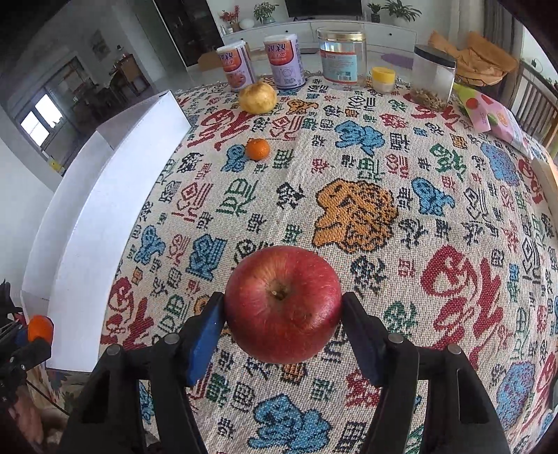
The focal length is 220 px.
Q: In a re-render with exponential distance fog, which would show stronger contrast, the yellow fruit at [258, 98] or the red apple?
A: The red apple
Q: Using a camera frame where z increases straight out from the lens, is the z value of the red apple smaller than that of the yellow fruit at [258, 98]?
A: Yes
